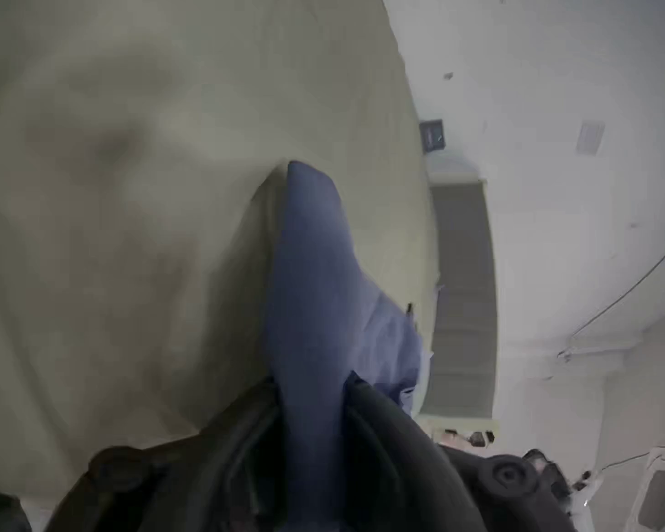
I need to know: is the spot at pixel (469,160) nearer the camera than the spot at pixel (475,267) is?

No.

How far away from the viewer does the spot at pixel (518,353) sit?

317.8 cm.

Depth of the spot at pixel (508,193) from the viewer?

131.3 cm.

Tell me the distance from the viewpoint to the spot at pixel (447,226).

113.7 cm.

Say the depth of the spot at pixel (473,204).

115.7 cm.

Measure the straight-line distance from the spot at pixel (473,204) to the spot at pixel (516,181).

41.7 cm.

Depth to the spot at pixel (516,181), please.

121.8 cm.

